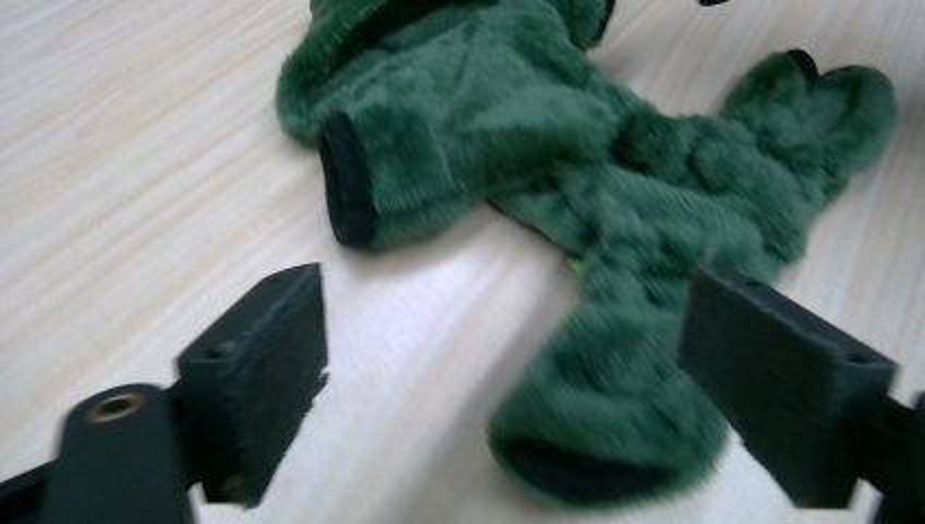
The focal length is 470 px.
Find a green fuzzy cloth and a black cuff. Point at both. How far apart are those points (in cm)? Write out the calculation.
Green fuzzy cloth: pixel (454, 105), depth ≈ 17.9 cm
Black cuff: pixel (352, 210), depth ≈ 17.0 cm
Gap in the image plane ≈ 5.5 cm
Depth gap = 17.9 - 17.0 = 0.9 cm
Total distance = √(gap in the image plane² + depth gap²) = √(5.5² + 0.9²) = 5.6 cm
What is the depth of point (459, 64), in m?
0.190
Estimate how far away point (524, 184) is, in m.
0.190
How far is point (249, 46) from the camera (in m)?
0.254
